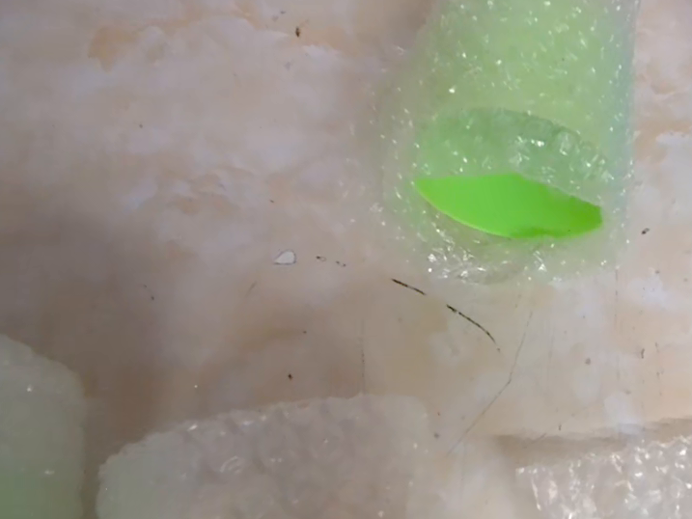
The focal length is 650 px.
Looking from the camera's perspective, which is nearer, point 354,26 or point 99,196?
point 99,196

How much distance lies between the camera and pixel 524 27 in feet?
0.717

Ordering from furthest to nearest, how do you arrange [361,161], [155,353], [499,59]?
[361,161]
[155,353]
[499,59]

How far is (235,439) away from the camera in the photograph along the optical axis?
0.538 feet

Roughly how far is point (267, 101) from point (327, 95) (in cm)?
2.4

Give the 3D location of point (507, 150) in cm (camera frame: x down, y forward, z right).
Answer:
(-3.2, 20.0, 4.9)

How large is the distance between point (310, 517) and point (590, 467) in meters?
0.128

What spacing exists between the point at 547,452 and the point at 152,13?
0.778ft

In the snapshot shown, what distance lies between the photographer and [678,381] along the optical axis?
0.813ft

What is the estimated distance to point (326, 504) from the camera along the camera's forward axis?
0.160 metres

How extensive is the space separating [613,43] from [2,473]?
215mm

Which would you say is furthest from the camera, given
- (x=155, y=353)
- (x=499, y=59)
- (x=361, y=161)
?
(x=361, y=161)

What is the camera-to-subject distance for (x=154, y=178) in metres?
0.292

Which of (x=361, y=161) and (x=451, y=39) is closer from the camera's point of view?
(x=451, y=39)

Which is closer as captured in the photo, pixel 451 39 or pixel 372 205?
pixel 451 39

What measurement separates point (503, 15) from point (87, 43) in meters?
0.174

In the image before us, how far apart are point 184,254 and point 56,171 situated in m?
0.054

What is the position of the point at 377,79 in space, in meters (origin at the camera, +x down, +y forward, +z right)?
(-0.075, 0.308, 0.017)

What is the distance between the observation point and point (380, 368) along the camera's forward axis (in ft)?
0.849

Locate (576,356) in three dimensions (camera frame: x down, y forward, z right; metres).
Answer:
(0.038, 0.255, 0.093)

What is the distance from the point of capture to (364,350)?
0.262 meters

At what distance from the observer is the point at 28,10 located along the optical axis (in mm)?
321

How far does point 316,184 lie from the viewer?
0.947ft
